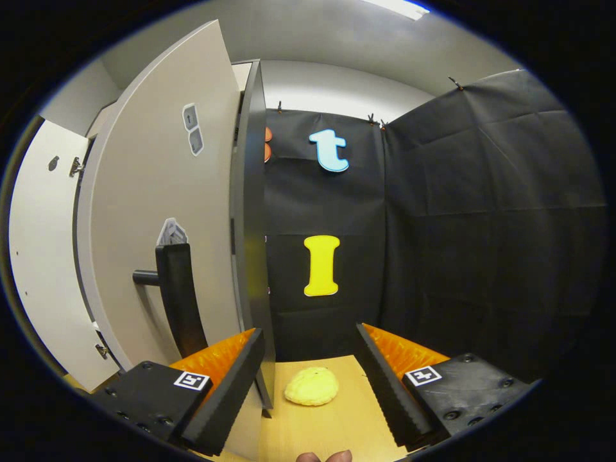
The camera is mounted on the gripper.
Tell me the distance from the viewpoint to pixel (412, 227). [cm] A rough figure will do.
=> 89 cm.
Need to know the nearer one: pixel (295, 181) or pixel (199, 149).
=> Pixel (199, 149).
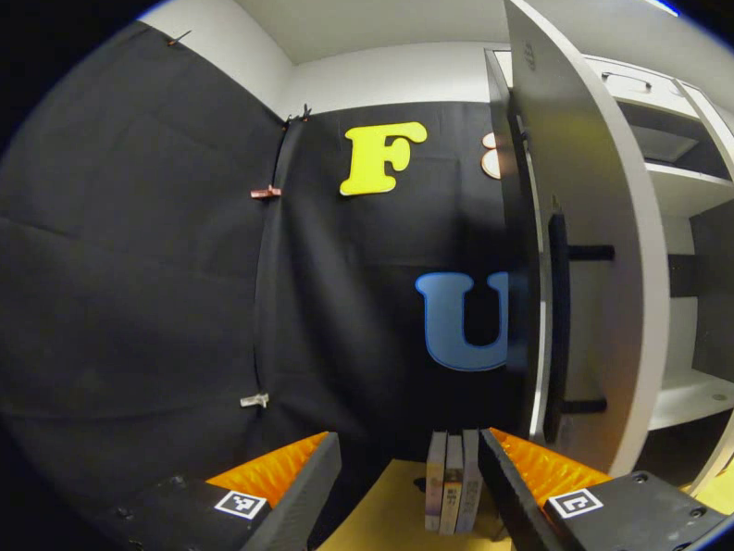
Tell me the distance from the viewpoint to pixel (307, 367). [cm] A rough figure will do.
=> 86 cm.
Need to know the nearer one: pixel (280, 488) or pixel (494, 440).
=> Pixel (280, 488).
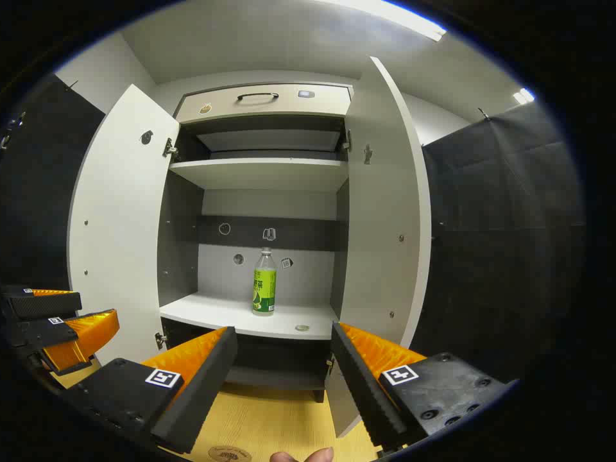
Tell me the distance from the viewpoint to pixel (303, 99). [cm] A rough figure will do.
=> 47 cm.
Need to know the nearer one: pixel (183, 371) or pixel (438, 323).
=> Pixel (183, 371).
